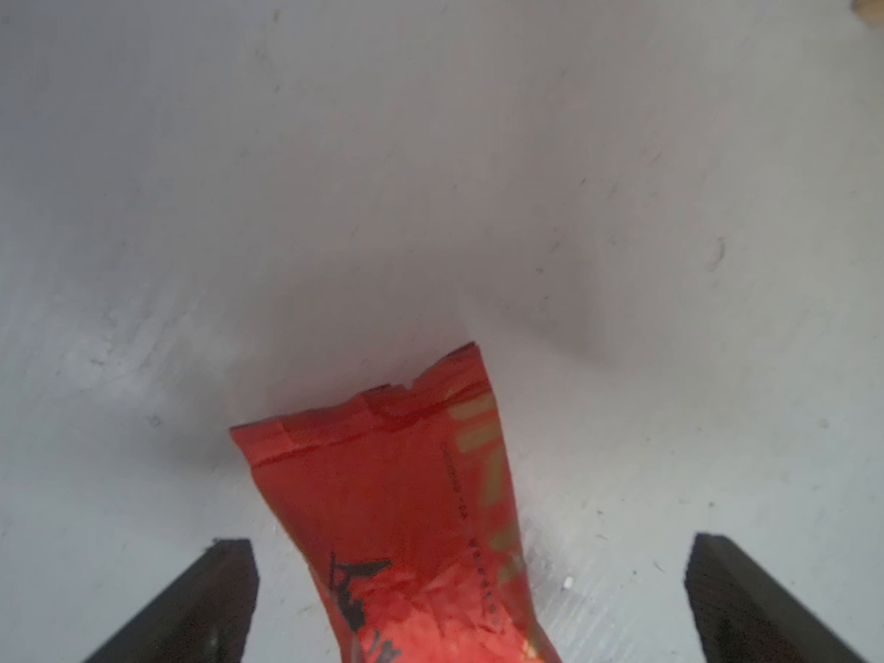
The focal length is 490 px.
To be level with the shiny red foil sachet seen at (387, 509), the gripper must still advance 12 mm.
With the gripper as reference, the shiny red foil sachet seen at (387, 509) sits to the left.
